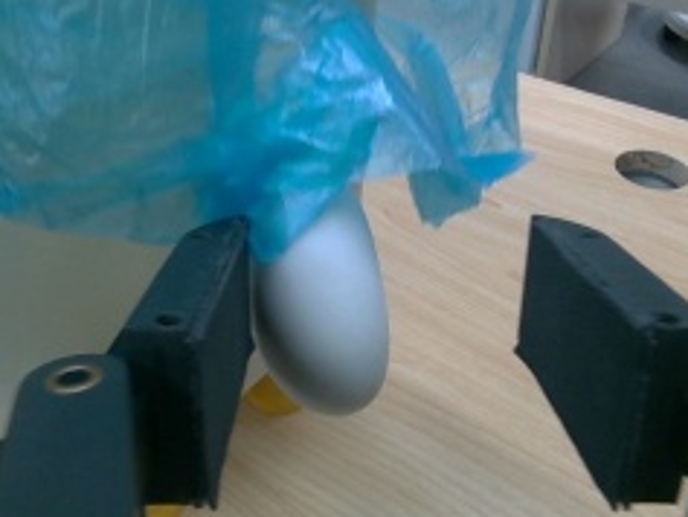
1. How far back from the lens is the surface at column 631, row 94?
171.9 cm
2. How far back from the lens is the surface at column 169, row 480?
7.6 cm
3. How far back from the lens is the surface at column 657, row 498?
8.0 cm
